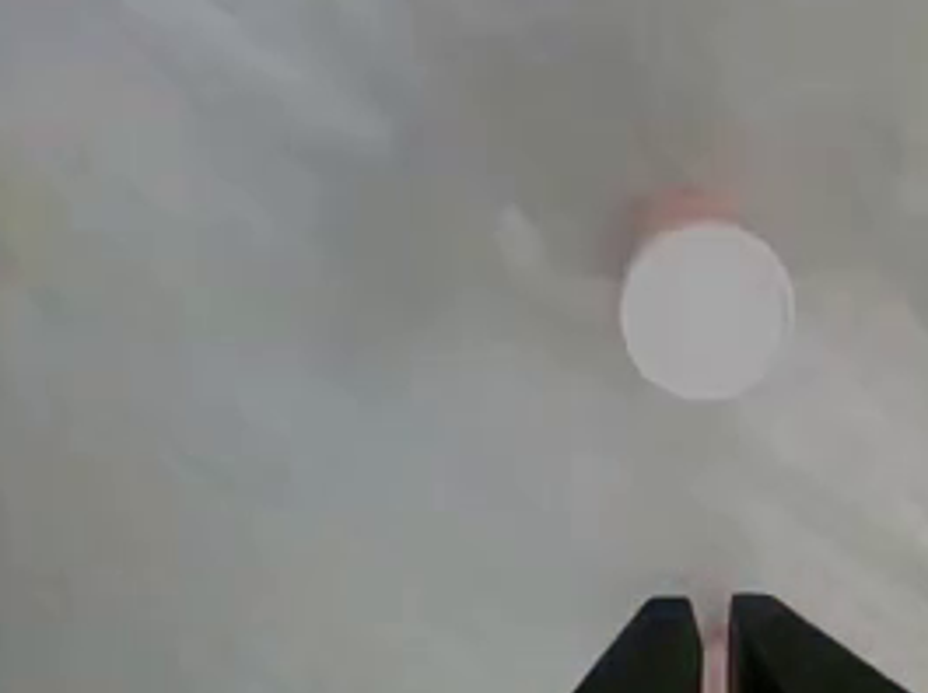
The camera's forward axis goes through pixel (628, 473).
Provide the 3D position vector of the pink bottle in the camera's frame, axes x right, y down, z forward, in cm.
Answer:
(1.3, -2.2, 16.1)
